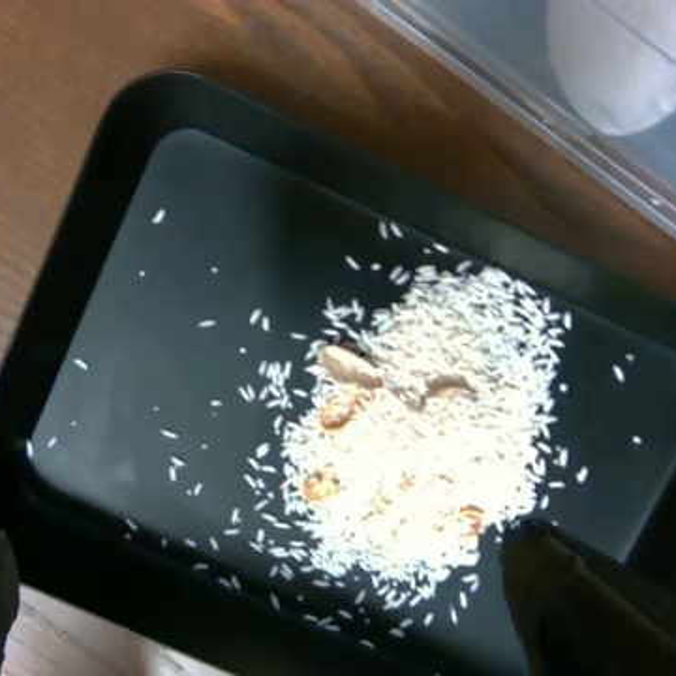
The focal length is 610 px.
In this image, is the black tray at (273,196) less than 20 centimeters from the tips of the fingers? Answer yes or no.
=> yes
